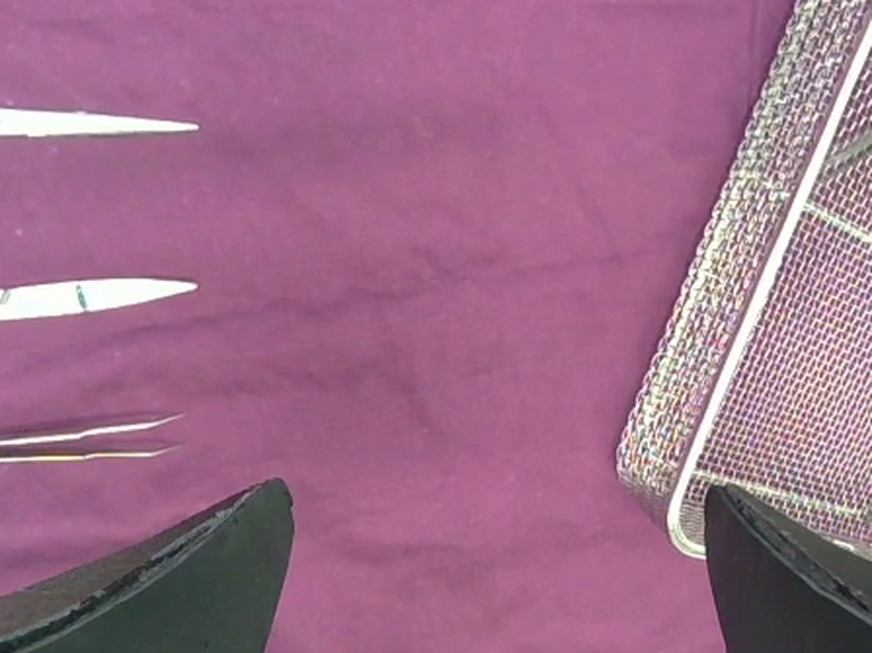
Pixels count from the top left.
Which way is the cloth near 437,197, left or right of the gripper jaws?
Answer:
Left.
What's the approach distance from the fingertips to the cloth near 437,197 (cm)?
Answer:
Roughly 19.4 centimeters.
